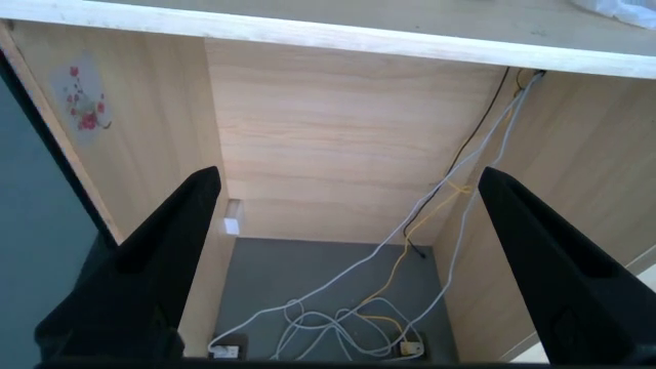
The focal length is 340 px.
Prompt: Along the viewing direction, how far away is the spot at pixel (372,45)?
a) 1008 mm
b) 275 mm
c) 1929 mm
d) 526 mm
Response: b

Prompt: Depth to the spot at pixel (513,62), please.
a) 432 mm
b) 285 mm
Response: b

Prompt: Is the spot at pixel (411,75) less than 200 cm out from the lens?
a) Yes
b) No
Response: a

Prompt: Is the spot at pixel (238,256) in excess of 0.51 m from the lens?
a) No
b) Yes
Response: b

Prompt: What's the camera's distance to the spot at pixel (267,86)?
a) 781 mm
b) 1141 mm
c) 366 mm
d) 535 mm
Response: a

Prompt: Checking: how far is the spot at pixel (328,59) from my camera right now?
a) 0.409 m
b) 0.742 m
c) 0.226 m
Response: b

